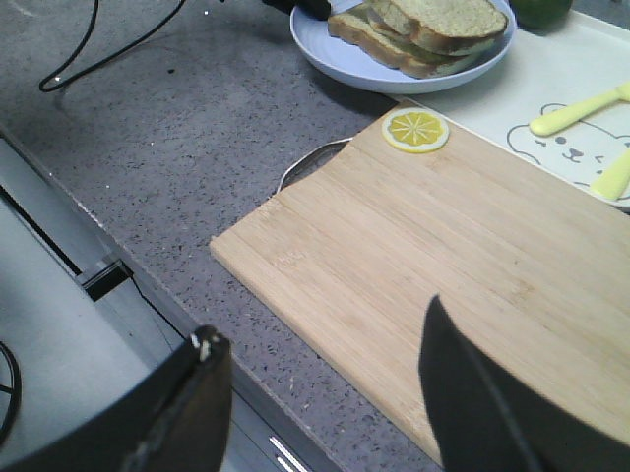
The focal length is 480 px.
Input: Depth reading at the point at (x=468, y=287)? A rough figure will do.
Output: 33 cm.
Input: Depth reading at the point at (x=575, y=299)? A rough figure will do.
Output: 32 cm.
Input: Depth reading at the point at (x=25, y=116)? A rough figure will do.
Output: 48 cm.
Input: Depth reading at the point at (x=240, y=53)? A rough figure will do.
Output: 54 cm.
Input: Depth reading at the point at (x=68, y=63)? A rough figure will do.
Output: 53 cm.
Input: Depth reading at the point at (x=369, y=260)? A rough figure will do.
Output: 34 cm.
